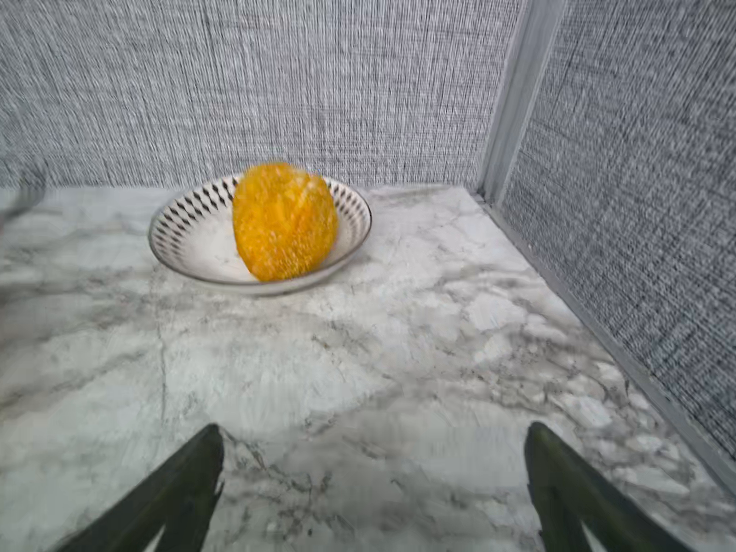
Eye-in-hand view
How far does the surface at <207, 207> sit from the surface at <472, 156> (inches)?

roughly 14.1 in

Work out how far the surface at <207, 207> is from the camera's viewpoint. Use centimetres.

Roughly 34.6 cm from the viewpoint.

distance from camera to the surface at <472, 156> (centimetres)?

It's roughly 44.5 cm from the lens.

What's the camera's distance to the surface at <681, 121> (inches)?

10.2 in or so.

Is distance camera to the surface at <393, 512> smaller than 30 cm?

Yep.

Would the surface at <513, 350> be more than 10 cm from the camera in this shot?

Yep.

